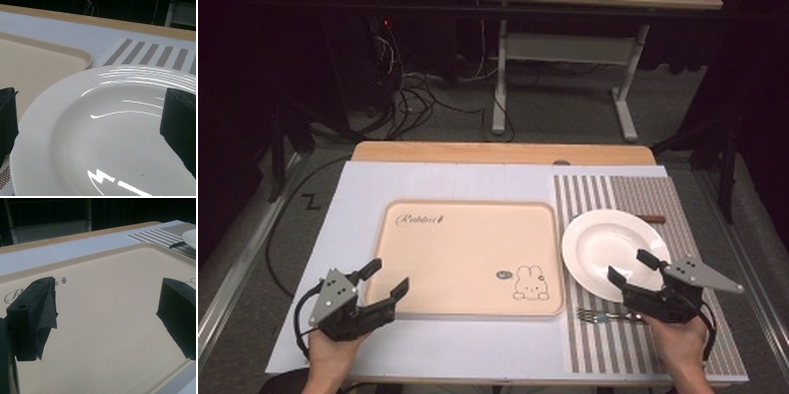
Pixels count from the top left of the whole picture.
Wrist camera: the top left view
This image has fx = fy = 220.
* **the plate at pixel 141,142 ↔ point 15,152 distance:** 4.4 inches
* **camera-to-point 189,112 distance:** 3.4 inches
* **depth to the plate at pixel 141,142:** 8.2 inches
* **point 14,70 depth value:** 12.2 inches
